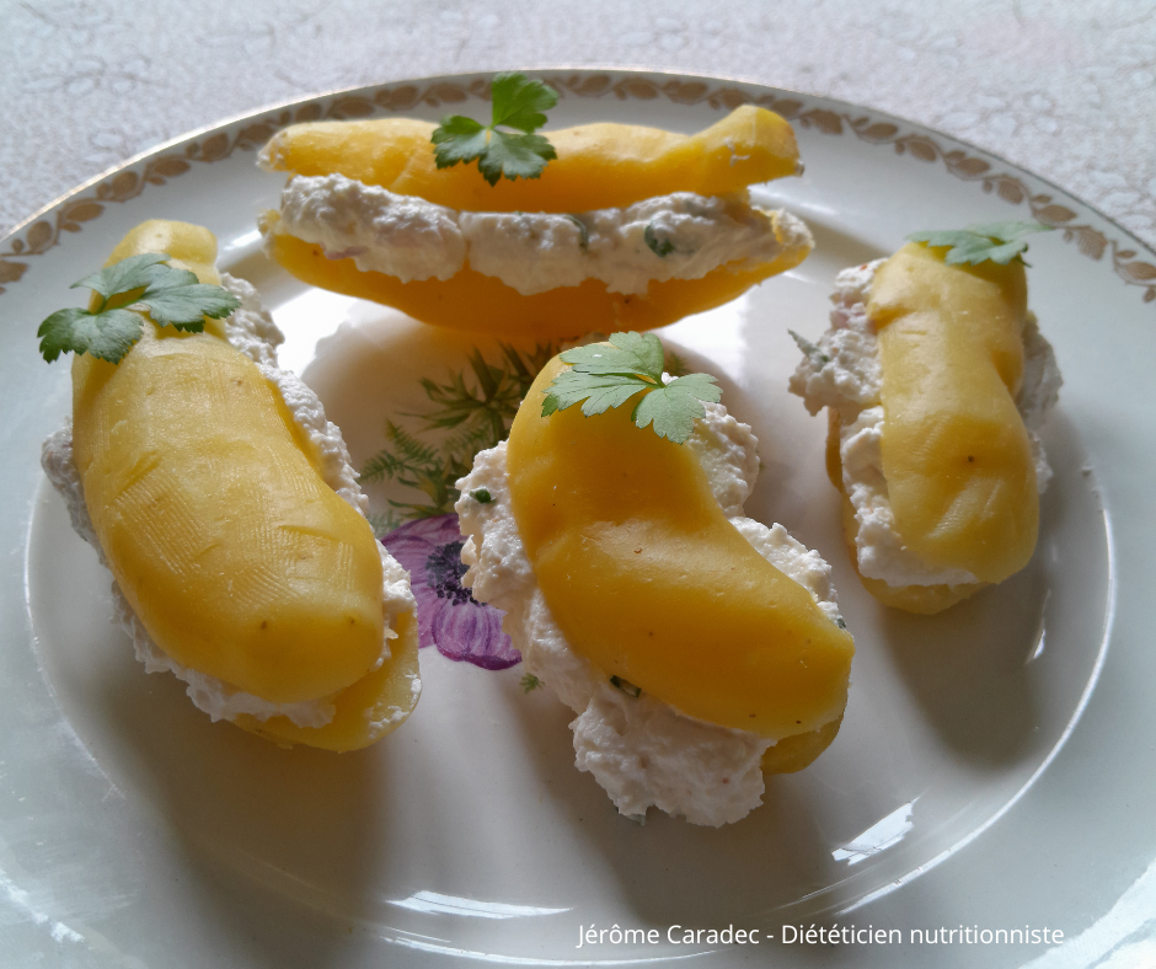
Query: Tell me the distance from the viewpoint to the parsley garnish leaf at (126, 319).
Result: 22.1 centimetres
Query: Does point (429, 245) or point (273, 515) sit farther from the camera?
Result: point (429, 245)
Query: Can you tell how far the yellow boiled potato at (565, 178) is from the camera?
Result: 24.6 centimetres
Query: Tell me how far into the scene the white cheese filling at (536, 237) sits, measured from the camera.
Result: 24.3 centimetres
Query: What's the distance from my viewpoint to point (1136, 631)?
Result: 22.6 centimetres
Query: 43 centimetres — is point (956, 565) closer than that to the camera?
Result: yes
